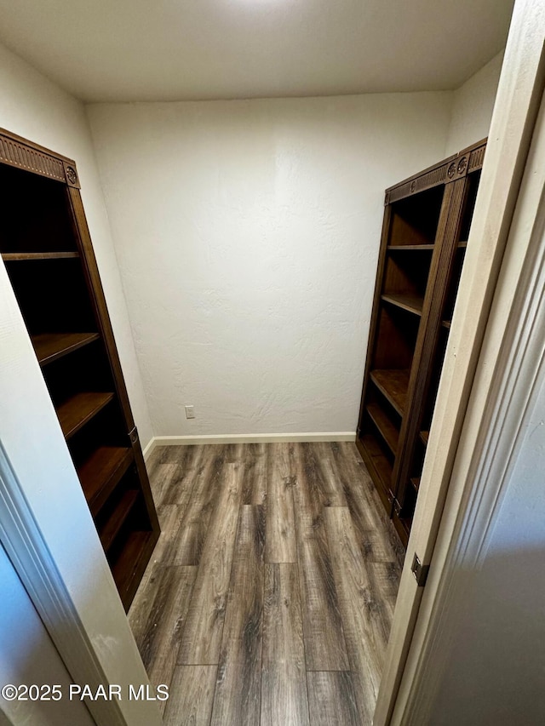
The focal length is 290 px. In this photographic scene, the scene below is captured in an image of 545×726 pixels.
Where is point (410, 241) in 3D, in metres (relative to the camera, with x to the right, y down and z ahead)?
(0.89, -0.79, 1.85)

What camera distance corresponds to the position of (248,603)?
1360 mm

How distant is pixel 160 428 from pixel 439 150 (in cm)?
285

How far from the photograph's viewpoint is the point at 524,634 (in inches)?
25.0

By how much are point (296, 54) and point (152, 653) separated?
2.70 meters

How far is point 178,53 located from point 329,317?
159 centimetres

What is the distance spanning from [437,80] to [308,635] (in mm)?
2817

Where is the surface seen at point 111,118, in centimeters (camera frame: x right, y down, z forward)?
(-97, -146, 171)

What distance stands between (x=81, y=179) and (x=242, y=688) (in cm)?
257

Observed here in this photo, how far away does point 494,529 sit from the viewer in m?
0.52

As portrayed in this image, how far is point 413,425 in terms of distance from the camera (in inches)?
58.6

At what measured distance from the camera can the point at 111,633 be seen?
732 millimetres

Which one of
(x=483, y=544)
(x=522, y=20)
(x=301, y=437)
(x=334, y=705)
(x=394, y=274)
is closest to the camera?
(x=522, y=20)

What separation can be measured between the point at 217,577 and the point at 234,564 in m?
0.10

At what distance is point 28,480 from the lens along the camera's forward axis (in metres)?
0.53

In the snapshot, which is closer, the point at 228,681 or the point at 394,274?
the point at 228,681

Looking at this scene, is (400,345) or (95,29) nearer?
(95,29)

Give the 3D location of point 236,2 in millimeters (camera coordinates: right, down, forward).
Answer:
(-130, -1297, 1027)

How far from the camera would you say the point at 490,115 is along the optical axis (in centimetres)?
142

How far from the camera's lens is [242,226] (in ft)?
6.34

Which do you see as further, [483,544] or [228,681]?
[228,681]

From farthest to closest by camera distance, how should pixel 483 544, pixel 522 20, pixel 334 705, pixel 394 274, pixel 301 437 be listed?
1. pixel 301 437
2. pixel 394 274
3. pixel 334 705
4. pixel 483 544
5. pixel 522 20

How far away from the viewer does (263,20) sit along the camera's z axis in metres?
1.11
